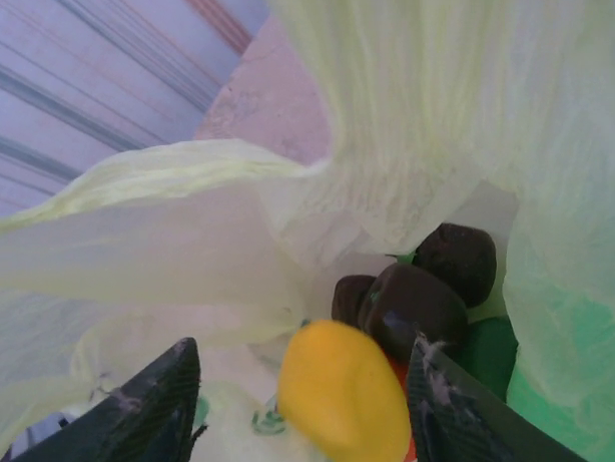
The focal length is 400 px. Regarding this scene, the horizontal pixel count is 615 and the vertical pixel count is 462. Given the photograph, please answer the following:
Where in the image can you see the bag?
(184, 240)

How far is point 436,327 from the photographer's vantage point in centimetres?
21.8

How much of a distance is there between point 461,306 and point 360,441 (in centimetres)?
9.6

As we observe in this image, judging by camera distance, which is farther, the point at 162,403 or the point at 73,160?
the point at 73,160

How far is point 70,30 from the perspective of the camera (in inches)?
17.70

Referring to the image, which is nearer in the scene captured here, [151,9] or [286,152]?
[286,152]

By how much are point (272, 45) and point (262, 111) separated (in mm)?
99

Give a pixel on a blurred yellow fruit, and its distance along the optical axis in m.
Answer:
[345, 395], 0.180 m

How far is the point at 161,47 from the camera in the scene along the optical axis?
52.6 centimetres

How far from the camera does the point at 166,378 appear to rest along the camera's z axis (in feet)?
0.250

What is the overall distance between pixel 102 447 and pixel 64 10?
0.535 m

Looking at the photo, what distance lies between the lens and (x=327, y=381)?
0.606 feet

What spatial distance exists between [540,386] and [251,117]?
41.0 cm

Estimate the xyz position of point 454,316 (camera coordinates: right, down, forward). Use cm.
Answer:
(8.2, 4.7, 22.1)

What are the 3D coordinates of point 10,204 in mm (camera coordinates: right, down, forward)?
(-378, -33, 492)

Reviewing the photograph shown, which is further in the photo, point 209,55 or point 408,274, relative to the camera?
point 209,55

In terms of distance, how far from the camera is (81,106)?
1.620 feet

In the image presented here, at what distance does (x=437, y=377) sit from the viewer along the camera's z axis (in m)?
0.079

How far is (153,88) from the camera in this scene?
1.785 ft
